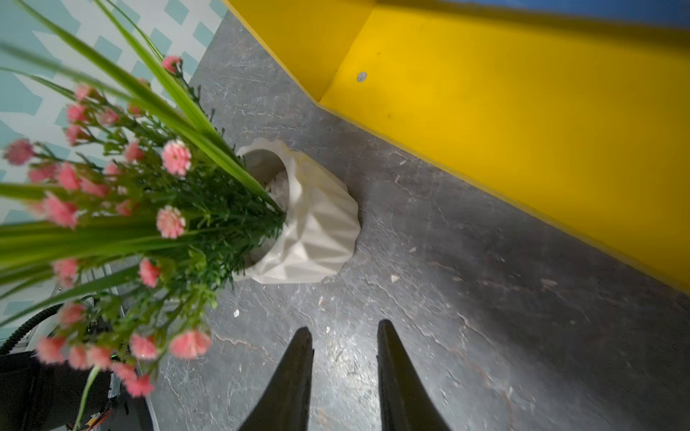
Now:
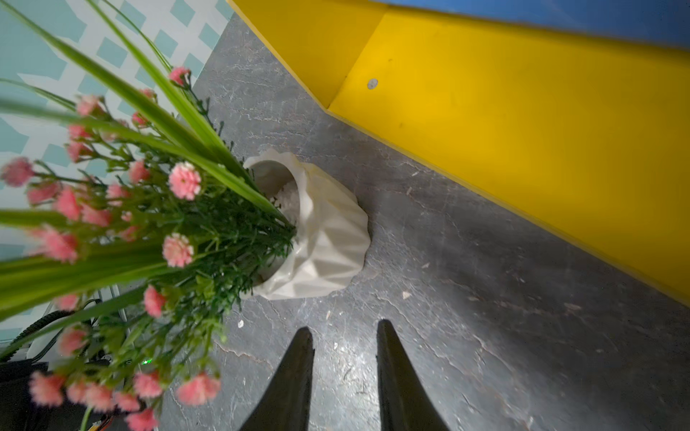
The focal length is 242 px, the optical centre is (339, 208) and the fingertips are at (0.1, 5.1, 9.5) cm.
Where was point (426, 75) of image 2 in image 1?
[412, 67]
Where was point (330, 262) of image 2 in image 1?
[320, 245]
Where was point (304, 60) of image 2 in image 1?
[295, 54]
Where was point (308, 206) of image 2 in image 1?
[297, 190]
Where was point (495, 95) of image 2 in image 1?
[477, 85]
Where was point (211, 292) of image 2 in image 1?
[202, 263]
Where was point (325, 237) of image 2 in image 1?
[314, 221]
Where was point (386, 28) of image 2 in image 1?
[375, 23]
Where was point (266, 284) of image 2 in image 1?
[258, 266]
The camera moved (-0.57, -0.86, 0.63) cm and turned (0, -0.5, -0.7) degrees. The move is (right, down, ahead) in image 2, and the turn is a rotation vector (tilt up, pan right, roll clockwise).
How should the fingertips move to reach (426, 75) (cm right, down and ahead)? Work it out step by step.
Same point in image 1: (412, 67)
Lens distortion: small
Without the rotation = (412, 67) rotated by (0, 0.5, 0.7) degrees = (416, 68)
Disparity in x = 416 - 426 = -10 px
Pixels from centre = 416 - 339 = 77 px
Depth = (focal length * move right - pixels from centre * move ahead) / disparity = (242 * (-0.57) - 77 * 0.63) / (-10) = (-137.94 - 48.51) / (-10) = -186.45 / (-10) = 18.6 cm
Right of the camera: about 6.7 cm
Down from the camera: about -9.6 cm
Offset = (right, down, depth) - fingertips = (6.7, -9.6, 18.6) - (0.1, 5.1, 9.5) = (6.6, -14.7, 9.1) cm
Is that point where the fingertips would close? no
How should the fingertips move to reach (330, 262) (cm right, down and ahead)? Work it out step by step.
Same point in image 1: (320, 245)
Lens distortion: small, but non-square pixels can throw off triangulation
Estimated depth: about 14.9 cm
Right of the camera: about -0.6 cm
Down from the camera: about 3.1 cm
Offset = (right, down, depth) - fingertips = (-0.6, 3.1, 14.9) - (0.1, 5.1, 9.5) = (-0.7, -2.0, 5.4) cm
Is that point where the fingertips would close? no
